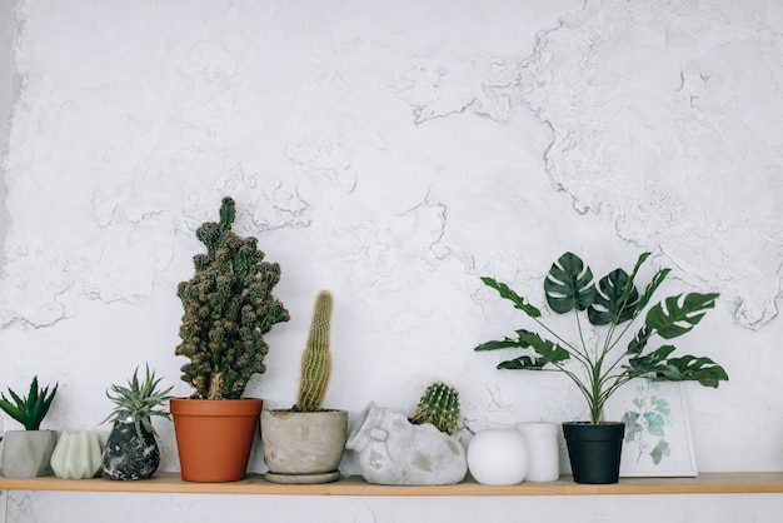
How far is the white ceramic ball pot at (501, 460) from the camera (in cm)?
153.2
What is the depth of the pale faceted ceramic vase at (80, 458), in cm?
158.7
